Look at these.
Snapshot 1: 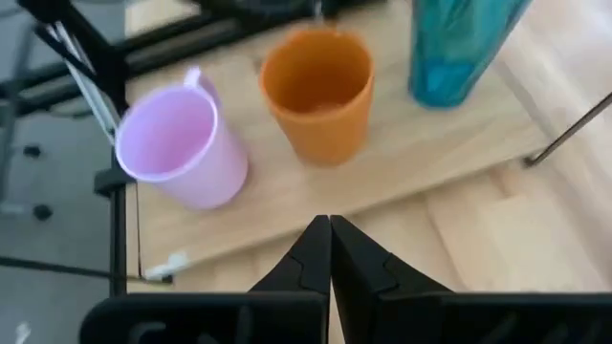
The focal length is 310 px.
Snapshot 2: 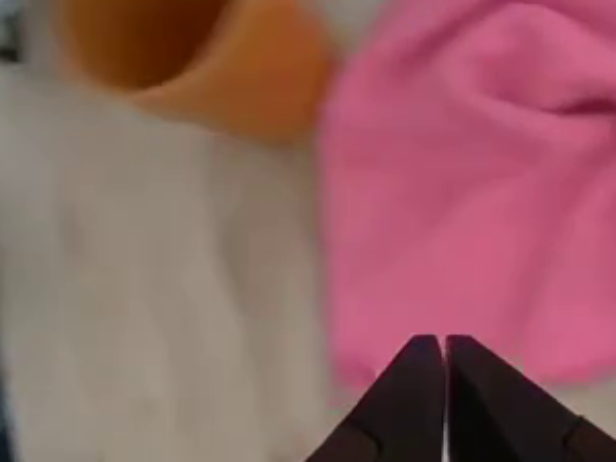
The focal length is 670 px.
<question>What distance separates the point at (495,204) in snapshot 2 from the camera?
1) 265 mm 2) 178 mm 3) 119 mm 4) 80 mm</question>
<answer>1</answer>
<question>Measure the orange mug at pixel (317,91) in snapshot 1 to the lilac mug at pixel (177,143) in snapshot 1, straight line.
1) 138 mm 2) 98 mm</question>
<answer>1</answer>
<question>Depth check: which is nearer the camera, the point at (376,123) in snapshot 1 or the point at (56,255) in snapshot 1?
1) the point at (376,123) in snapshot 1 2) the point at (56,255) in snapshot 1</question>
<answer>1</answer>
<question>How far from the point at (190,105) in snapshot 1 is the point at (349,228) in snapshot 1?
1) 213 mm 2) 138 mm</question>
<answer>1</answer>
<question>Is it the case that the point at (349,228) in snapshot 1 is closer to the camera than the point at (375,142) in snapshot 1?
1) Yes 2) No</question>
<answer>1</answer>
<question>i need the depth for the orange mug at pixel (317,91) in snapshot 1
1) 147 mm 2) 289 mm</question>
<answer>2</answer>
